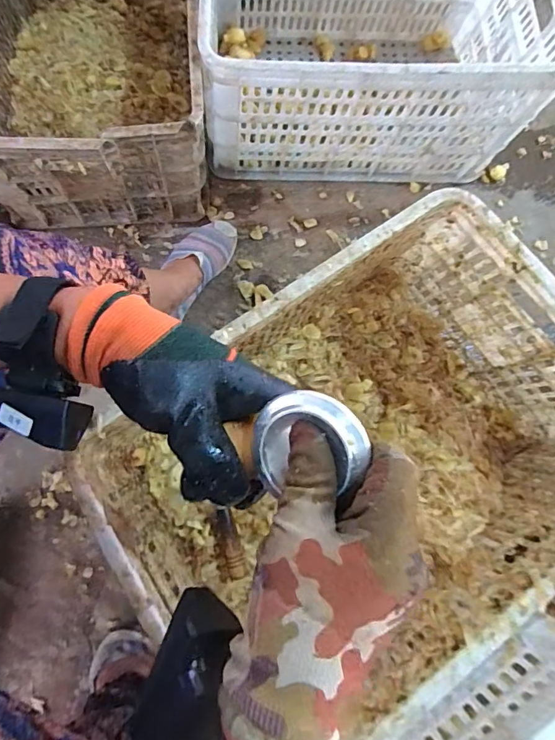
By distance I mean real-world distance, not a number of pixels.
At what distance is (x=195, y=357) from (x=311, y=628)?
13.1cm

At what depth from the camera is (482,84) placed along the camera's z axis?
0.59 meters

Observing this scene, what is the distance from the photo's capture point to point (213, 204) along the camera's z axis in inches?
30.58

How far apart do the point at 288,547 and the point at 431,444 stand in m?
0.48

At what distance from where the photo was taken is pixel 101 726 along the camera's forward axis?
16.41 inches

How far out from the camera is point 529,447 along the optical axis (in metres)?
0.71

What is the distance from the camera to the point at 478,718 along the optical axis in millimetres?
528

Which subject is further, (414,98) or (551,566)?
(414,98)

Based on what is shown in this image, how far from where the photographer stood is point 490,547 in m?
0.56

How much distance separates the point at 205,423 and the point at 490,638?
1.181ft

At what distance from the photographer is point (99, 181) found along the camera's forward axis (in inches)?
24.43

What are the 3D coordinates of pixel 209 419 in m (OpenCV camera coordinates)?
(-0.039, 0.023, 0.255)

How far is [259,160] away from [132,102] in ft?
0.82

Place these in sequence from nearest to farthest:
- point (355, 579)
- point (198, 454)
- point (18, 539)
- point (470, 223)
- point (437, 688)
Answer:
point (355, 579)
point (198, 454)
point (437, 688)
point (470, 223)
point (18, 539)

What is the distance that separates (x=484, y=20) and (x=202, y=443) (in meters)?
0.95

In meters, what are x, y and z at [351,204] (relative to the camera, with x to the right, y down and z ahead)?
(0.129, -0.309, 0.812)

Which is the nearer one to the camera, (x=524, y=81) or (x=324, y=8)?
(x=524, y=81)

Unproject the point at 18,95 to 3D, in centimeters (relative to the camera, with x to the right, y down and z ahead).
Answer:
(-43.6, -46.2, 65.5)

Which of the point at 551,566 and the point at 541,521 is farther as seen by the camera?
the point at 541,521

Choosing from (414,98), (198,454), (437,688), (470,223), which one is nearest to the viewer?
(198,454)

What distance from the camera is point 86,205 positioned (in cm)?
68.8

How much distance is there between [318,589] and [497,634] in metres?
0.33

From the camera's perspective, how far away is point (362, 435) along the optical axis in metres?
0.25
